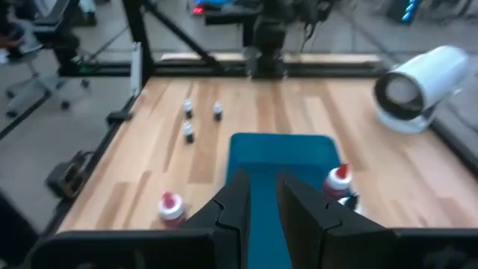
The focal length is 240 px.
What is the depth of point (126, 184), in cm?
44.2
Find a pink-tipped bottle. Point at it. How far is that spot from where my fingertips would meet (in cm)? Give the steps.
Where the fingertips would meet: at (263, 177), depth ≈ 10.9 cm
Pink-tipped bottle: at (336, 187), depth ≈ 32.6 cm
Forward = object depth − fingertip depth = 32.6 − 10.9 = 21.7 cm
Right of the fingertips ≈ 12.0 cm
Down from the fingertips ≈ 5.1 cm
Total distance = √(forward² + right² + down²) = √(21.7² + 12.0² + 5.1²) = 25.3 cm
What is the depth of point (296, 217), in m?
0.079
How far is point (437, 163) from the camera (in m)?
0.482
